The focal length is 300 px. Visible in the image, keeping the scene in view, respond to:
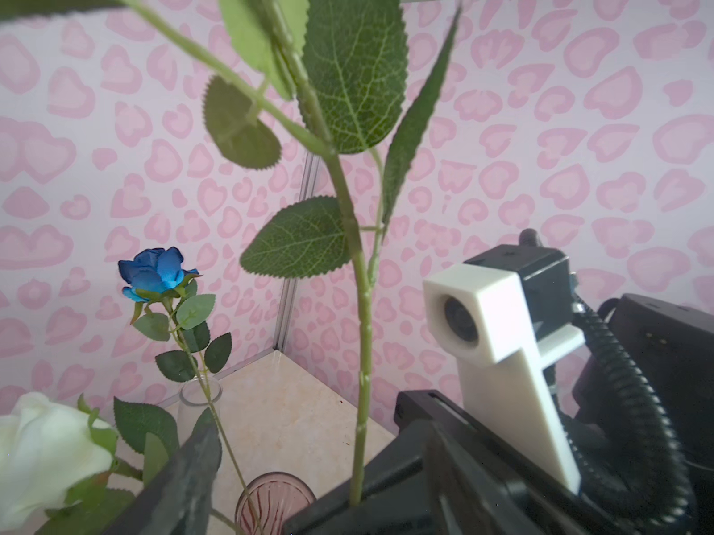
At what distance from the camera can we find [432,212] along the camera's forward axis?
2.424ft

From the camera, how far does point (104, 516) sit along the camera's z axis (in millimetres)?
160

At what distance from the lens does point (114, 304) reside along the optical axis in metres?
0.510

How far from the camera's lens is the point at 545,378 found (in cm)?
13.1

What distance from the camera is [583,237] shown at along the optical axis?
0.626 metres

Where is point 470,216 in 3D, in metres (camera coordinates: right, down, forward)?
(0.246, -0.106, 0.705)

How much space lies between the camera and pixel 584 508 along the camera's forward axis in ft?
0.391

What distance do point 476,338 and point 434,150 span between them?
67.2 centimetres

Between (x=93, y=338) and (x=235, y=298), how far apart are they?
324 mm

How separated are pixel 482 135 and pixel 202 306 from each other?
2.103 ft

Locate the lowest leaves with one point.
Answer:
(299, 241)

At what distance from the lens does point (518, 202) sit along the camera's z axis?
0.664 m

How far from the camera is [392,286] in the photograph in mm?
807

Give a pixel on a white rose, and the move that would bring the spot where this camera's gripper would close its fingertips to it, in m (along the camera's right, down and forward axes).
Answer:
(35, 458), offset (-0.138, 0.034, 0.029)

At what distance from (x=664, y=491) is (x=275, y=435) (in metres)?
0.684

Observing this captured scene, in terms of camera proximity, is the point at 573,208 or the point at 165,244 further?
the point at 573,208

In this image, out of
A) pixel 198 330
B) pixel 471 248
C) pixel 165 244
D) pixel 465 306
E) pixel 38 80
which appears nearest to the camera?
pixel 465 306

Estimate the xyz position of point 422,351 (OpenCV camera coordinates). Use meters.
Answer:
(0.161, 0.203, 0.796)

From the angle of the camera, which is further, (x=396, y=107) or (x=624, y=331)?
(x=624, y=331)
